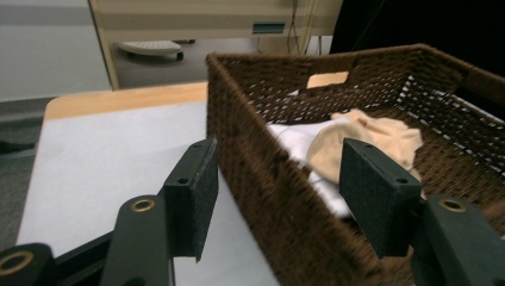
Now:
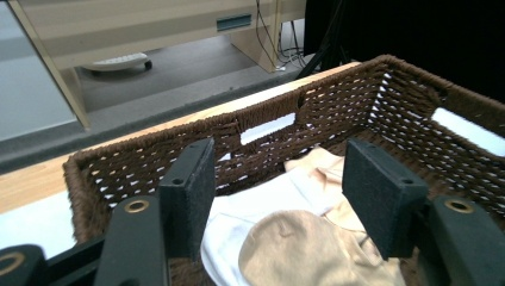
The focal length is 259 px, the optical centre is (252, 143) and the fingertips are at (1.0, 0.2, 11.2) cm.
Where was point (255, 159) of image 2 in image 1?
[314, 101]
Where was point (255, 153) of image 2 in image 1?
[314, 96]
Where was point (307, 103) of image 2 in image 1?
[359, 66]
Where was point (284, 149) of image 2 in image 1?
[334, 101]
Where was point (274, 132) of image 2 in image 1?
[330, 85]
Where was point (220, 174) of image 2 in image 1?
[287, 106]
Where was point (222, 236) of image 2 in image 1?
[292, 140]
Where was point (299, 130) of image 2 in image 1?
[348, 88]
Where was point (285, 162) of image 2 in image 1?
[331, 113]
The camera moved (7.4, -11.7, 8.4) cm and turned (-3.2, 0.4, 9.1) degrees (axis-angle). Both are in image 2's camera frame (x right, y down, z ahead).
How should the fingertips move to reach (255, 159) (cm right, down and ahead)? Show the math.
In image 1: (314, 101)
Lens distortion: small
Without the rotation = (314, 101) rotated by (3.2, -0.4, -9.1) degrees = (304, 77)
Disparity in y = 77 − 159 = -82 px
Pixels from centre = 77 − 143 = -66 px
Depth = (focal length × move down − pixels from centre × move ahead) ÷ disparity = (259 × (-11.7) − (-66) × 8.4) ÷ (-82) = (-3030.3 − (-554.4)) ÷ (-82) = -2475.9 ÷ (-82) = 30.2 cm
Right of the camera = (x − centre x) × depth ÷ focal length = (255 − 252) × 30.2 ÷ 259 = 0.3 cm
Down from the camera = (y − centre y) × depth ÷ focal length = (159 − 143) × 30.2 ÷ 259 = 1.9 cm
Offset = (right, down, depth) − fingertips = (0.3, 1.9, 30.2) − (1.0, 0.2, 11.2) = (-0.7, 1.7, 19.0) cm
Between the fingers? no
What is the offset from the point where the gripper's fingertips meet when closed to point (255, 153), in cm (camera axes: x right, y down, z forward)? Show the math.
In image 1: (314, 96)
Lens distortion: small
Without the rotation = (314, 96) rotated by (3.2, -0.4, -9.1) degrees = (303, 72)
Disparity in y = 72 − 153 = -81 px
Pixels from centre = 72 − 143 = -71 px
Depth = (focal length × move down − pixels from centre × move ahead) ÷ disparity = (259 × (-11.7) − (-71) × 8.4) ÷ (-81) = (-3030.3 − (-596.4)) ÷ (-81) = -2433.9 ÷ (-81) = 30.0 cm
Right of the camera = (x − centre x) × depth ÷ focal length = (255 − 252) × 30.0 ÷ 259 = 0.3 cm
Down from the camera = (y − centre y) × depth ÷ focal length = (153 − 143) × 30.0 ÷ 259 = 1.2 cm
Offset = (right, down, depth) − fingertips = (0.3, 1.2, 30.0) − (1.0, 0.2, 11.2) = (-0.7, 1.0, 18.8) cm
Between the fingers? no
